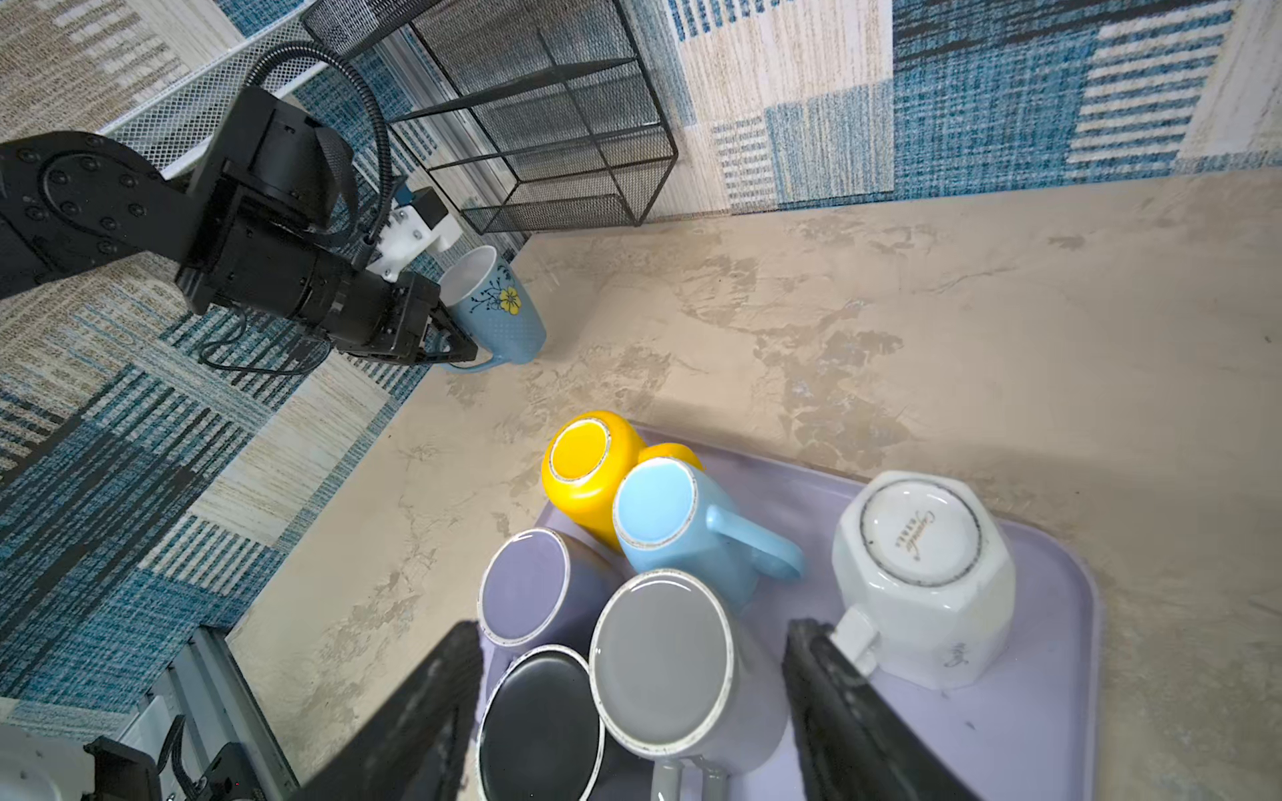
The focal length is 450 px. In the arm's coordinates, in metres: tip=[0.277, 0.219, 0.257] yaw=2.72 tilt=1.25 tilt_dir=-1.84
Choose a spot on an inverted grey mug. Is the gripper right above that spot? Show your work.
Inverted grey mug: pixel (663, 666)
Where the gripper would land: (806, 768)
Gap right in the picture ≈ -0.042 m
Gap up in the picture ≈ 0.030 m
Picture right, in the arm's axes = (cos(yaw), sin(yaw)) = (cos(2.72), sin(2.72)) = (-0.912, 0.409)
Picture up, in the arm's axes = (-sin(yaw), cos(yaw)) = (-0.409, -0.912)
Move = gap right · picture right + gap up · picture up = -0.042 · (-0.912, 0.409) + 0.030 · (-0.409, -0.912) = (0.026, -0.045) m
New position = tip + move = (0.277, 0.219) + (0.026, -0.045) = (0.303, 0.174) m
Length of the move = √(0.026² + (-0.045)²) = 0.052 m
Lined up (within 0.02 m)? 0.052 ≥ 0.02, so no
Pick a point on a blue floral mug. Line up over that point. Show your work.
Blue floral mug: pixel (496, 312)
Where the gripper would land: (806, 768)
Gap right in the picture ≈ -0.186 m
Gap up in the picture ≈ 0.327 m
Picture right, in the arm's axes = (cos(yaw), sin(yaw)) = (cos(2.72), sin(2.72)) = (-0.912, 0.409)
Picture up, in the arm's axes = (-sin(yaw), cos(yaw)) = (-0.409, -0.912)
Move = gap right · picture right + gap up · picture up = -0.186 · (-0.912, 0.409) + 0.327 · (-0.409, -0.912) = (0.036, -0.374) m
New position = tip + move = (0.277, 0.219) + (0.036, -0.374) = (0.313, -0.155) m
Length of the move = √(0.036² + (-0.374)²) = 0.376 m
Lined up before the move (within 0.02 m)? 0.376 ≥ 0.02, so no
